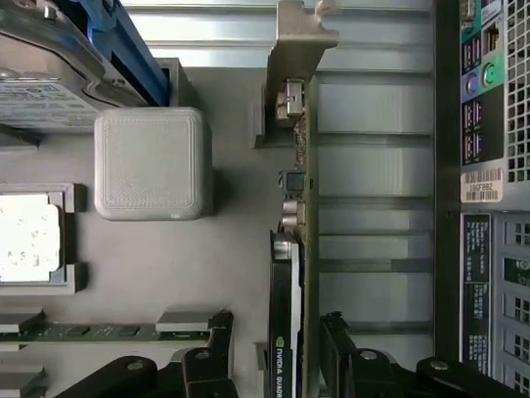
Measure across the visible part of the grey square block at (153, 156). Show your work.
True span ≈ 2.8 cm
Edge pixels: (153, 108), (153, 220)
Span in the image = 220 − 108 = 112 px
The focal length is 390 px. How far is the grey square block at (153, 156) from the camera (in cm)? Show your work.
Depth = focal length × true span / span in the image = 390 × 2.8 / 112 = 9.8 cm
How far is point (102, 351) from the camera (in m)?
0.23
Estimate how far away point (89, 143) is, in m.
0.23
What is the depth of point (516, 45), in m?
0.18
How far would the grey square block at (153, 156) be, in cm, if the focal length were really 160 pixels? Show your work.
Depth = focal length × true span / span in the image = 160 × 2.8 / 112 = 4.0 cm
